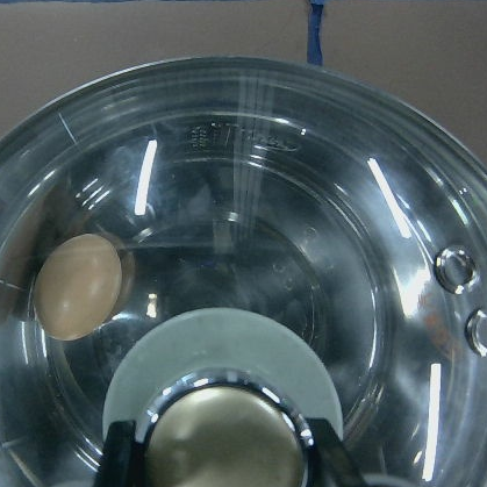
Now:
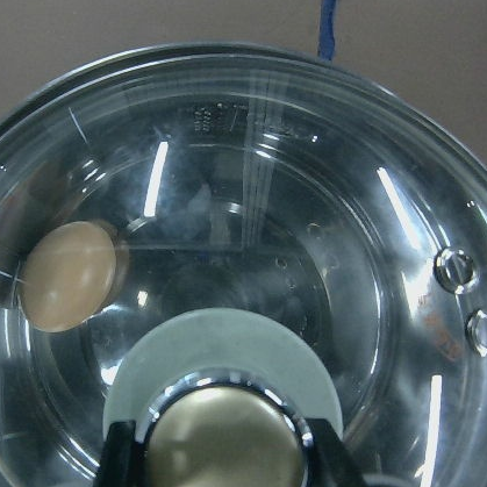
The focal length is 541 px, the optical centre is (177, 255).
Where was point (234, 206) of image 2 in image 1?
[232, 215]
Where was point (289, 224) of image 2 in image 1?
[286, 230]
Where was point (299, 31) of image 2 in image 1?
[289, 46]
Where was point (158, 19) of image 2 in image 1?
[155, 41]
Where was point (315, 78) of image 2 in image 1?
[299, 97]
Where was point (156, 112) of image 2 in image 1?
[154, 133]
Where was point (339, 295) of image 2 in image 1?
[337, 296]
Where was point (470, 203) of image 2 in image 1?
[448, 206]
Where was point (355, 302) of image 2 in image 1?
[351, 302]
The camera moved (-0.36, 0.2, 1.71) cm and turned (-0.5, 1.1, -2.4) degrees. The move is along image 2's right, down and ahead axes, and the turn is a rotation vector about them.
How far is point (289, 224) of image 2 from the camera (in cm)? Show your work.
Same point in image 1: (286, 230)
Lens distortion: small
With the camera's turn undone = (286, 230) rotated by (0.5, -1.1, 2.4) degrees = (276, 230)
Parallax in x = 276 - 289 = -13 px
Pixels from centre = 276 - 177 = 99 px
Depth = (focal length * move right - pixels from centre * move ahead) / parallax = (541 * (-0.36) - 99 * 1.71) / (-13) = (-194.76 - 169.29) / (-13) = -364.05 / (-13) = 28.0 cm
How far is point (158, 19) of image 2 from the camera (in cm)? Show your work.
Same point in image 1: (155, 41)
Lens distortion: small
With the camera's turn undone = (155, 41) rotated by (0.5, -1.1, 2.4) degrees = (154, 34)
Parallax in y = 34 - 19 = 15 px
Pixels from centre = 34 - 255 = -221 px
Depth = (focal length * move down - pixels from centre * move ahead) / parallax = (541 * 0.2 - (-221) * 1.71) / 15 = (108.2 - (-377.91)) / 15 = 486.11 / 15 = 32.4 cm
